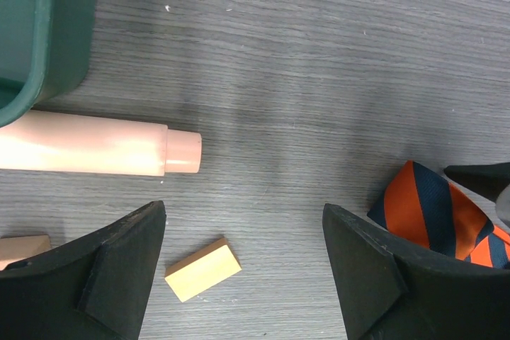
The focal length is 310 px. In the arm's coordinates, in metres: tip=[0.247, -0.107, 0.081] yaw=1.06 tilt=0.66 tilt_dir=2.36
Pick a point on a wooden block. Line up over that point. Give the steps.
Wooden block: pixel (202, 269)
Going straight down, the gripper lands at: (222, 174)
Gap right in the picture: about -0.017 m
Gap up in the picture: about -0.067 m
Picture right, in the arm's axes = (cos(yaw), sin(yaw)) = (cos(1.06), sin(1.06)) = (0.489, 0.872)
Picture up, in the arm's axes = (-sin(yaw), cos(yaw)) = (-0.872, 0.489)
Move = gap right * picture right + gap up * picture up = -0.017 * (0.489, 0.872) + (-0.067) * (-0.872, 0.489) = (0.050, -0.048) m
New position = tip + move = (0.247, -0.107) + (0.050, -0.048) = (0.297, -0.155) m
Distance to move = sqrt(0.050^2 + (-0.048)^2) = 0.069 m
Lined up before moving (within 0.02 m)? 0.069 >= 0.02, so no
